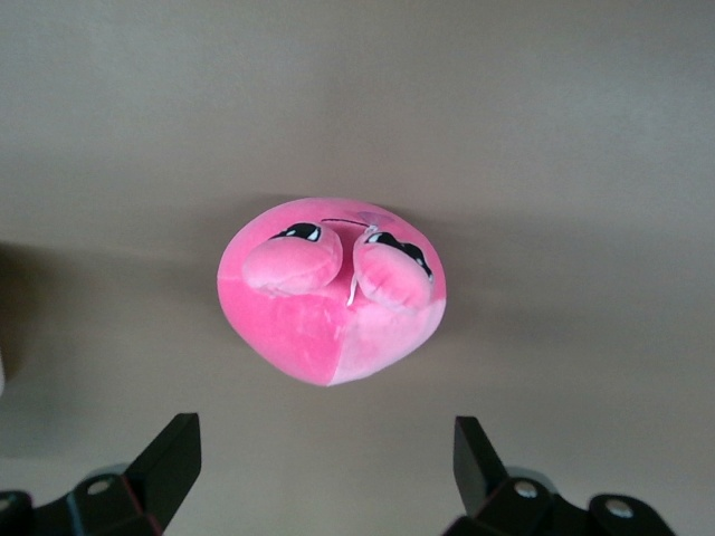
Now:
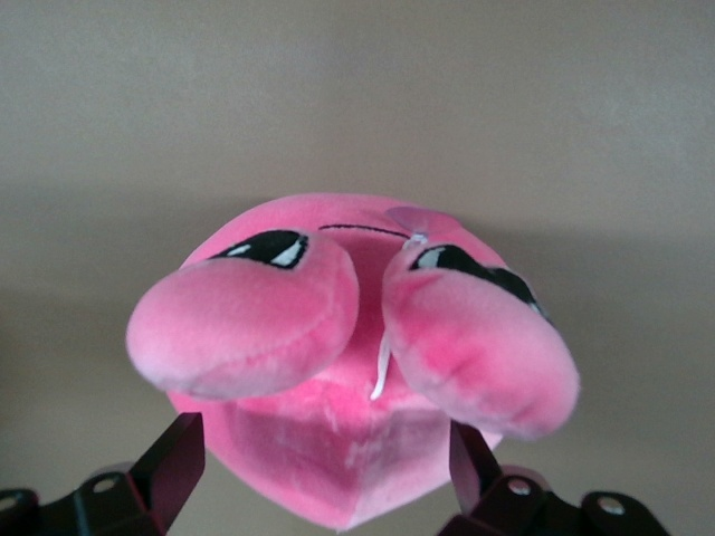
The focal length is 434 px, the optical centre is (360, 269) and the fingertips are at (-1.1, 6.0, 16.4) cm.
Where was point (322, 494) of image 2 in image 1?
[319, 359]
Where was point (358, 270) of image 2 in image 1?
[342, 243]
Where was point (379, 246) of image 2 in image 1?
[352, 231]
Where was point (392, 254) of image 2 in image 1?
[359, 235]
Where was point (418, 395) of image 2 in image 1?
[371, 307]
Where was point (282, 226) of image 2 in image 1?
[302, 219]
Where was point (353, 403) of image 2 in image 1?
[338, 307]
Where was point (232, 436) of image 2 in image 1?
[273, 330]
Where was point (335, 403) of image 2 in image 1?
[329, 307]
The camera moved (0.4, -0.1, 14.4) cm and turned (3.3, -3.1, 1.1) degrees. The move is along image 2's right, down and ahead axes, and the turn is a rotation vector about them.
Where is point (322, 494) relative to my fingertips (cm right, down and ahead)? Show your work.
In image 1: (319, 359)
Lens distortion: small
With the camera's turn undone = (319, 359) rotated by (-3.3, 3.1, -1.1) degrees = (344, 386)
Parallax in y = 386 - 494 = -108 px
Pixels from centre = 386 - 269 = 117 px
Depth = (focal length * move down - pixels from centre * move ahead) / parallax = (434 * (-0.1) - 117 * 14.4) / (-108) = (-43.4 - 1684.8) / (-108) = -1728.2 / (-108) = 16.0 cm
Right of the camera = (x - centre x) * depth / focal length = (322 - 360) * 16.0 / 434 = -1.4 cm
Down from the camera = (y - centre y) * depth / focal length = (494 - 269) * 16.0 / 434 = 8.3 cm
From the fingertips = (right, down, depth) - fingertips = (-1.4, 8.3, 16.0) - (-1.1, 6.0, 16.4) = (-0.3, 2.3, -0.4) cm
Between the fingers? no
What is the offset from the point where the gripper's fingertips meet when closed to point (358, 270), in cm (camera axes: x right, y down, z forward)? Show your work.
In image 1: (342, 243)
Lens distortion: small
With the camera's turn undone = (342, 243) rotated by (-3.3, 3.1, -1.1) degrees = (365, 268)
Parallax in x = 365 - 358 = 7 px, too small to triangulate
Depth ~ 15.5 cm
Right of the camera = (x - centre x) * depth / focal length = (358 - 360) * 15.5 / 434 = -0.1 cm
Down from the camera = (y - centre y) * depth / focal length = (270 - 269) * 15.5 / 434 = 0.0 cm
From the fingertips = (right, down, depth) - fingertips = (-0.1, 0.0, 15.5) - (-1.1, 6.0, 16.4) = (1.0, -6.0, -0.9) cm
Between the fingers? no
